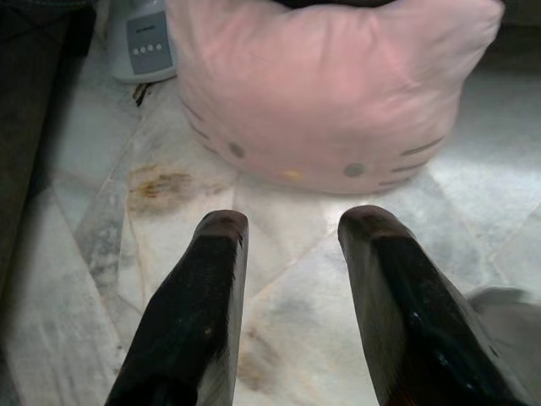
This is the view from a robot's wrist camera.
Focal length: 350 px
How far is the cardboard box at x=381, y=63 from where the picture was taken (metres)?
This photo doesn't show any cardboard box.
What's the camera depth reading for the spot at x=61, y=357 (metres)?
0.737 meters from the camera.
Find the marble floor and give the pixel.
x=76, y=288
